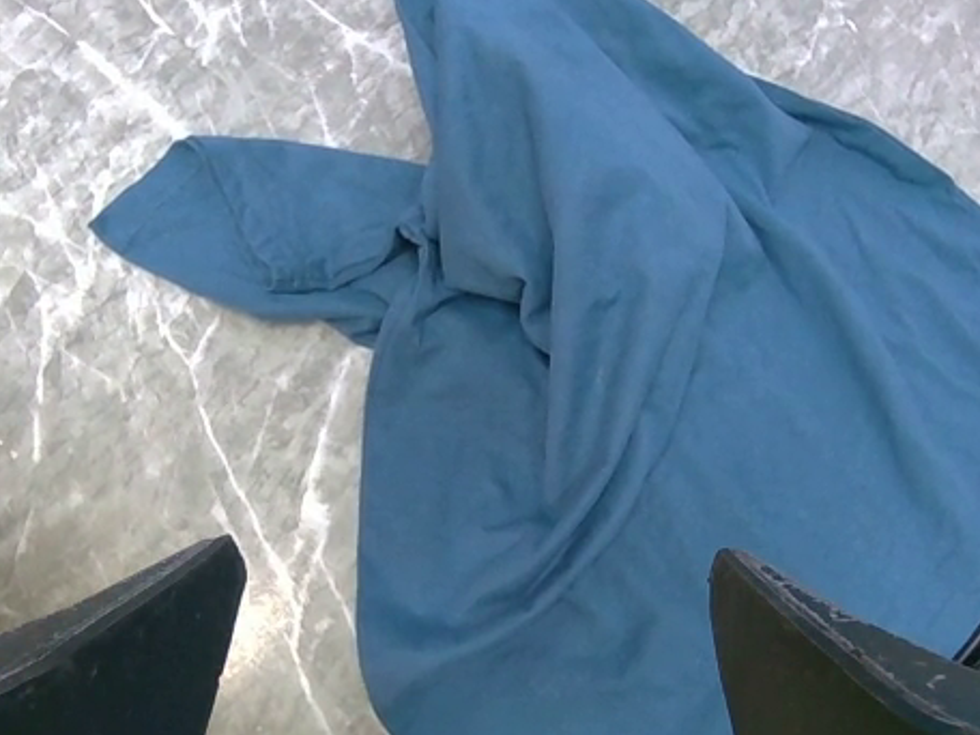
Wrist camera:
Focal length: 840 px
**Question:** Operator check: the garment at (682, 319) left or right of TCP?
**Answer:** right

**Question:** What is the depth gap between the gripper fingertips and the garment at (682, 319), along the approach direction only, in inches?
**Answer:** 9 inches

